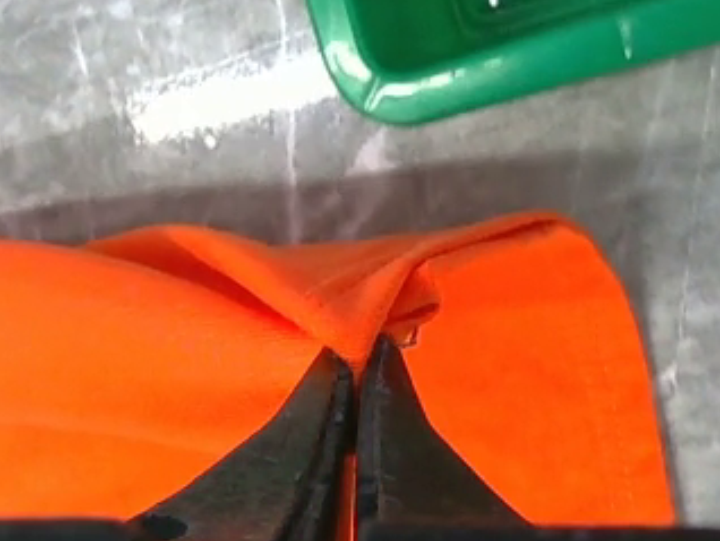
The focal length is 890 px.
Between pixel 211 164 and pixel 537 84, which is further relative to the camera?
pixel 211 164

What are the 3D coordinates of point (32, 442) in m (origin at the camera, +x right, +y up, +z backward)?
(-0.107, -0.057, -0.297)

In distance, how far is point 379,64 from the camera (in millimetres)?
191

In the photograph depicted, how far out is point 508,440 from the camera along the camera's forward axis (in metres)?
0.252

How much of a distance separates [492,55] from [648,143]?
73 mm

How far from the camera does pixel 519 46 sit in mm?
178

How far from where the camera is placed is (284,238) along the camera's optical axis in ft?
0.928

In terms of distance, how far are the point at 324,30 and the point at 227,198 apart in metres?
0.105

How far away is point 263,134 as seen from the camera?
0.906 feet

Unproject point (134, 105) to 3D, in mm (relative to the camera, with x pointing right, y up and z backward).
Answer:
(-73, 54, -291)

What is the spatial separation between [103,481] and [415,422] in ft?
0.668

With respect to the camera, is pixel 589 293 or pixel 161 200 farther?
pixel 161 200

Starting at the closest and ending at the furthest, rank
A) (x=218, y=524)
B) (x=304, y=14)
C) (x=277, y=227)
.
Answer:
(x=218, y=524)
(x=304, y=14)
(x=277, y=227)

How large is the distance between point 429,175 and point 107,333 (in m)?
0.101

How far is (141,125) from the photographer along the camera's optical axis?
0.960 feet

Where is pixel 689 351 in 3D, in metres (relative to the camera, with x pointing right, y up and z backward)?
(0.092, -0.023, -0.244)

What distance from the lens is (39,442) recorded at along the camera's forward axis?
0.970ft

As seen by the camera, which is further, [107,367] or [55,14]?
[55,14]

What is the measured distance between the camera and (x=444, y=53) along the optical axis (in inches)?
8.66

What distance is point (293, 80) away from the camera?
0.267 metres

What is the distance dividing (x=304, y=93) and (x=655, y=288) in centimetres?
11.7

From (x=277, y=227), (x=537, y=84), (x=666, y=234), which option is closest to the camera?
(x=537, y=84)

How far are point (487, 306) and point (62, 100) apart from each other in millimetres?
163
